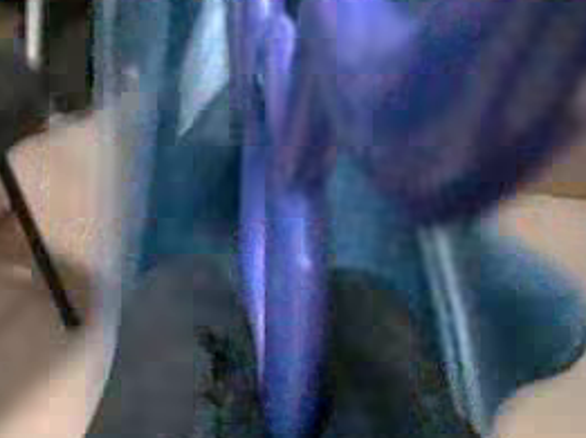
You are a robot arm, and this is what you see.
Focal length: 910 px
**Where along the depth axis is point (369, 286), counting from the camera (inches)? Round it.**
3 inches.

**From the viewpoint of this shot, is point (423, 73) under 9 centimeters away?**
Yes.

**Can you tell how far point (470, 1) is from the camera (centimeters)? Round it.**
6 centimeters.

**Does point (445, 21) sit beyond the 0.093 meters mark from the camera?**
No.

